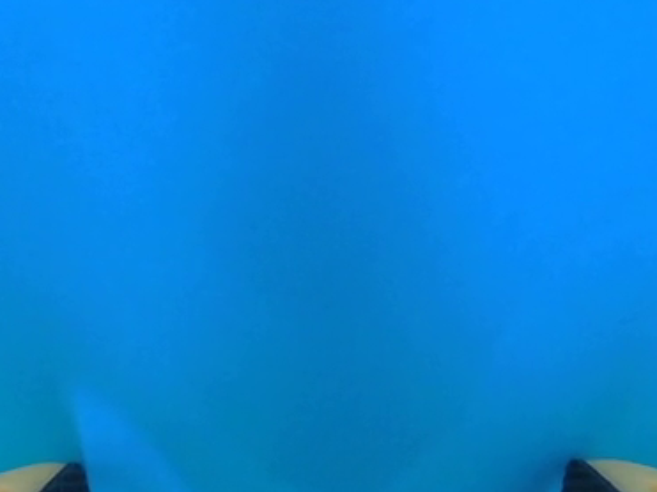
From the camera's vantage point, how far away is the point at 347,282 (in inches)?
3.31

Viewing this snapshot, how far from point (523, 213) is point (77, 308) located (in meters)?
0.06

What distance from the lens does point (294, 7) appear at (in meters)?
0.07

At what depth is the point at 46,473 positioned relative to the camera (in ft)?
0.27

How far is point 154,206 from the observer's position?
81 millimetres

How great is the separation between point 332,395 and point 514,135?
3.9 cm

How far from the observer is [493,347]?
0.286 feet

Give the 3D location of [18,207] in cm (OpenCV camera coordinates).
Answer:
(-3.6, -0.4, 8.1)

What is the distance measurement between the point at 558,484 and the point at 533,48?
0.188 ft

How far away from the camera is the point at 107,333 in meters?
0.09

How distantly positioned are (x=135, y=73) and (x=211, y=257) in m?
0.02

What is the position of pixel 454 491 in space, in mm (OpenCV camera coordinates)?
(17, 33, 95)

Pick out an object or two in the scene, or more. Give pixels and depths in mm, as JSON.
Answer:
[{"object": "sheet", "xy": [323, 160], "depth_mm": 79}]

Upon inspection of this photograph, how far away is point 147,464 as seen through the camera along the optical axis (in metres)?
0.09

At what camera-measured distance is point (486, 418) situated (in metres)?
0.09
